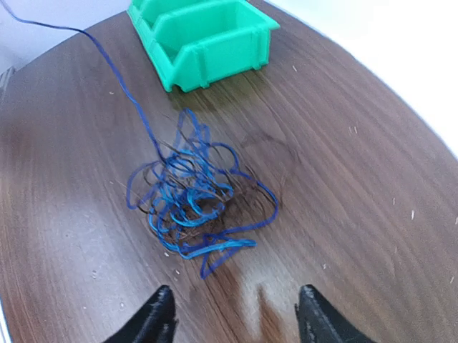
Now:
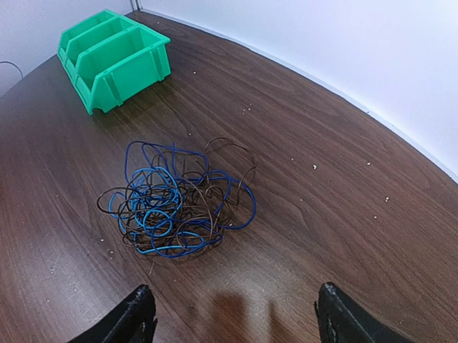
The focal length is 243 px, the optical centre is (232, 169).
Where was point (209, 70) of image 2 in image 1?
[311, 70]
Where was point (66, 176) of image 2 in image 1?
[126, 161]
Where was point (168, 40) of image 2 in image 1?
[277, 25]
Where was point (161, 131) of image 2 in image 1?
[255, 133]
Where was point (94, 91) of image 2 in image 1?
[179, 65]
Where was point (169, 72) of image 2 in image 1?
[266, 61]
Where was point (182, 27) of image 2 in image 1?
[276, 12]
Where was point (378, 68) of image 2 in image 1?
out of view
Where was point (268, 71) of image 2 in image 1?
[374, 89]
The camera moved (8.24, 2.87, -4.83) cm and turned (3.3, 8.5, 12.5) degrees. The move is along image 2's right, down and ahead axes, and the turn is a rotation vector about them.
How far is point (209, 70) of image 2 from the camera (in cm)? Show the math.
Match in image 1: (311, 70)
Lens distortion: too large to triangulate
Estimated depth: about 43.3 cm
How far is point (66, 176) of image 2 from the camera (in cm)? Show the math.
Match in image 1: (126, 161)
Lens distortion: too large to triangulate
Estimated depth: about 31.6 cm
